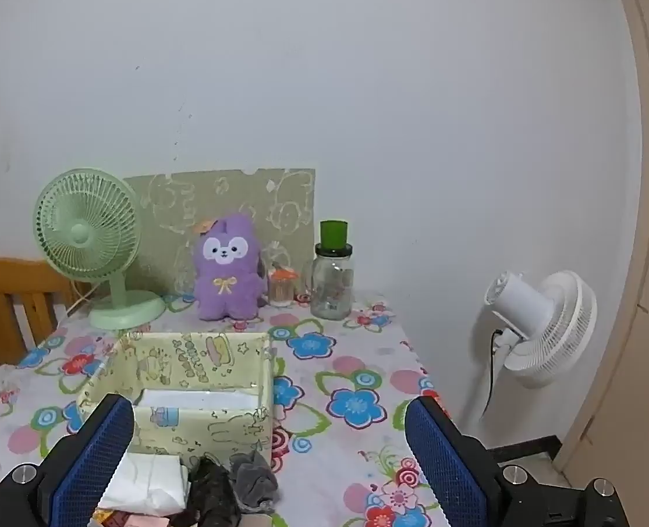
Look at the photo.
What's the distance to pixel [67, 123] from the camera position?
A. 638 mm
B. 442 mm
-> A
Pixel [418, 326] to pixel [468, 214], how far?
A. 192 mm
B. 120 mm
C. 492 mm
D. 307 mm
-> D
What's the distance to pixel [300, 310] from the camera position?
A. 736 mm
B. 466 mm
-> A
